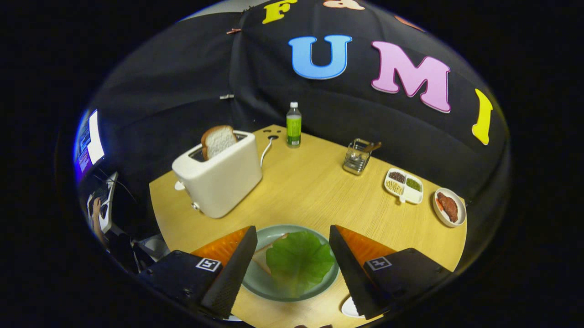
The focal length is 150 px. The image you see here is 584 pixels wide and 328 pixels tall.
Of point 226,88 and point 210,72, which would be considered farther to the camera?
point 226,88

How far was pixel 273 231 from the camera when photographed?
11.40 inches

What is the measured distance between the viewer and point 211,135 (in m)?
0.27

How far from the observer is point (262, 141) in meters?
0.69

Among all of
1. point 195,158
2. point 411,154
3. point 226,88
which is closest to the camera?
point 195,158

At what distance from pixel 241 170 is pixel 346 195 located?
30.1 cm

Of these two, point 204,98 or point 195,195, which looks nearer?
point 195,195

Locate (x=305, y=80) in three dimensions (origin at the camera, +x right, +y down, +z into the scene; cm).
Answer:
(4.4, -50.2, 60.5)

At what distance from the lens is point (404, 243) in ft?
0.83

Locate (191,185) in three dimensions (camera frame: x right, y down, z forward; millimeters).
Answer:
(-198, 33, 233)

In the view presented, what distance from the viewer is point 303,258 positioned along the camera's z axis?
22.5 cm

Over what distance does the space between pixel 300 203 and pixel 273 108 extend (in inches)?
27.38

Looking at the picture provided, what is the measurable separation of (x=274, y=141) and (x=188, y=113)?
59.8 cm

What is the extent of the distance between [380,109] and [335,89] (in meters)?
0.22

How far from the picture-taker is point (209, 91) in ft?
2.31

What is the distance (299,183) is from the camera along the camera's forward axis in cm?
45.7

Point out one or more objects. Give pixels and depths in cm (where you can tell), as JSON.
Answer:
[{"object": "light wooden table", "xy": [310, 196], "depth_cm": 41.6}, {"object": "grey-green plate", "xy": [260, 284]}, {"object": "metal utensil holder", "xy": [358, 156], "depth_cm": 48.0}, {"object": "green-labelled bottle", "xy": [294, 124], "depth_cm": 57.5}, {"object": "white toaster", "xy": [219, 180], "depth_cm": 28.8}, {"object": "bread slice", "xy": [261, 261], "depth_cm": 23.1}]

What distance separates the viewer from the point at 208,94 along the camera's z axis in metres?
0.71
